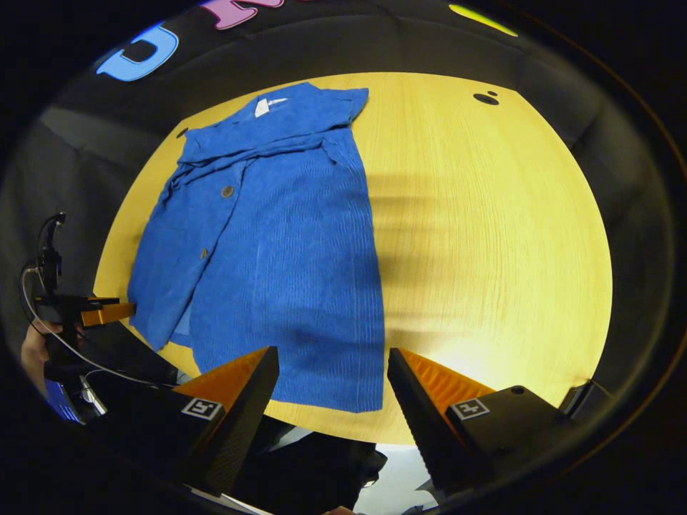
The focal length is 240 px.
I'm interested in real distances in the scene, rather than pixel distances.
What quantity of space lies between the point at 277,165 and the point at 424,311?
0.291 m

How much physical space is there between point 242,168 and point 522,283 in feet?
1.369

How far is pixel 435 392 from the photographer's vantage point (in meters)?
0.085

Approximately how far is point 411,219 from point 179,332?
346 mm

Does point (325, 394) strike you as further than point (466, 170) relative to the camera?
No

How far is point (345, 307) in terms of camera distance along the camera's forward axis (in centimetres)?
21.0

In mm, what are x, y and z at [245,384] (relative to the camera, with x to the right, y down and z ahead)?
(-47, 70, 88)

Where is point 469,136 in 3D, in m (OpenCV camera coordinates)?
(0.193, -0.207, 0.261)

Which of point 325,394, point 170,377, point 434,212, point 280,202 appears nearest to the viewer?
point 325,394

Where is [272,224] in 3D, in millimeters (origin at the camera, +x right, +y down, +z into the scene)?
(-86, -47, 267)

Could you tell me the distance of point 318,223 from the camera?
0.250 metres

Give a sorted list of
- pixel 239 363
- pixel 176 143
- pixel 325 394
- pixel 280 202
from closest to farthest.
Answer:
pixel 239 363, pixel 325 394, pixel 280 202, pixel 176 143

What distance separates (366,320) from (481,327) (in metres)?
0.112

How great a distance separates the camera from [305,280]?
23.1 centimetres

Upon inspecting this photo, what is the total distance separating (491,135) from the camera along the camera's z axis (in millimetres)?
255

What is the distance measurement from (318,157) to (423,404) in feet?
1.046

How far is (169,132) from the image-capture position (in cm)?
61.6

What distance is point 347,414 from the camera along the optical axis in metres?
0.176

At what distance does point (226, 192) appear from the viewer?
0.309 meters

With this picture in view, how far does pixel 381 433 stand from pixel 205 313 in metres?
0.261

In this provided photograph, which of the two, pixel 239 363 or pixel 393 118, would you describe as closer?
pixel 239 363

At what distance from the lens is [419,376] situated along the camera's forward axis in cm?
10.2

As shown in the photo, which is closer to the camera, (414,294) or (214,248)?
(414,294)
